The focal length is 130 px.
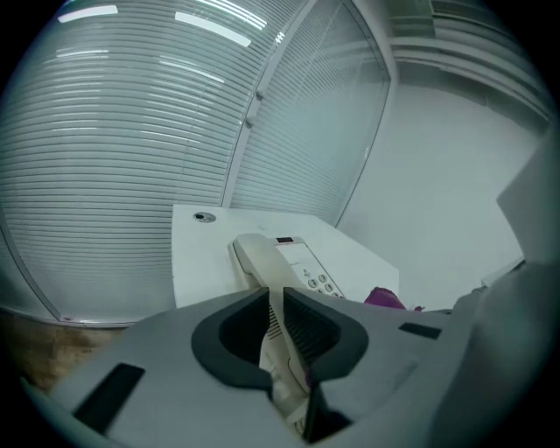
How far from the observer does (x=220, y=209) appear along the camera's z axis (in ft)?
1.50

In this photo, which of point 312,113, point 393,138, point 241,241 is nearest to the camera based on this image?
point 241,241

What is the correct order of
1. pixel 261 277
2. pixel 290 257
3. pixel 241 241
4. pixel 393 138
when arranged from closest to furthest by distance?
pixel 261 277 → pixel 241 241 → pixel 290 257 → pixel 393 138

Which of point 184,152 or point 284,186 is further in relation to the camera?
point 284,186

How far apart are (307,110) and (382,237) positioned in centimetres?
113.0

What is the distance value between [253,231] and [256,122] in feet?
1.34

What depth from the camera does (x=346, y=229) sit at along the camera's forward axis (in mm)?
1242

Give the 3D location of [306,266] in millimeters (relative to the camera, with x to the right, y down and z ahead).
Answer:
(41, 74, 222)

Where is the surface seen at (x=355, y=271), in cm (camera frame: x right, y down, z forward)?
(23.6, 15.5, 38.6)

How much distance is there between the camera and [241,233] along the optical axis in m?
0.36

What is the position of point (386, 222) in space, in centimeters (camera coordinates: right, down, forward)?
(90.4, -1.2, 98.9)

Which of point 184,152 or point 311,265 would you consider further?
point 184,152

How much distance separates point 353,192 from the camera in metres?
1.18

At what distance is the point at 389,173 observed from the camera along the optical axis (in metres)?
0.94

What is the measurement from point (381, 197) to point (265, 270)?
128.1 centimetres

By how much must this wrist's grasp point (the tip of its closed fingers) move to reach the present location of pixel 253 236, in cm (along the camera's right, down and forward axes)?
(-5.1, -3.5, 7.9)

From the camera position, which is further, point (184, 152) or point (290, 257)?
point (184, 152)

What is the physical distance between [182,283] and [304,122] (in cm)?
73.8

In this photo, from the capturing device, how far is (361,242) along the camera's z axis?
1.14 meters

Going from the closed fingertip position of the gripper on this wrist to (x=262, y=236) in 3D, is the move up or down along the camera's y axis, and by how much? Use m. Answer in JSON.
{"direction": "up", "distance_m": 0.034}

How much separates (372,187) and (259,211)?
1.07m

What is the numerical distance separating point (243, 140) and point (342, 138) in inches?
27.13

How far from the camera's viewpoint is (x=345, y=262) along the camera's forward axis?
0.43 metres

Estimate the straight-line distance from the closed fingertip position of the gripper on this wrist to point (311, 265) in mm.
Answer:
129

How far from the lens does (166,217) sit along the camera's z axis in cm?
38.4

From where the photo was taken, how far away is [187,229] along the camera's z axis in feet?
0.92

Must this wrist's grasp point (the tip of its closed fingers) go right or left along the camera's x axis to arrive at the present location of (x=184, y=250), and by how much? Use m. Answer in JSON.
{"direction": "left", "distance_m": 0.200}
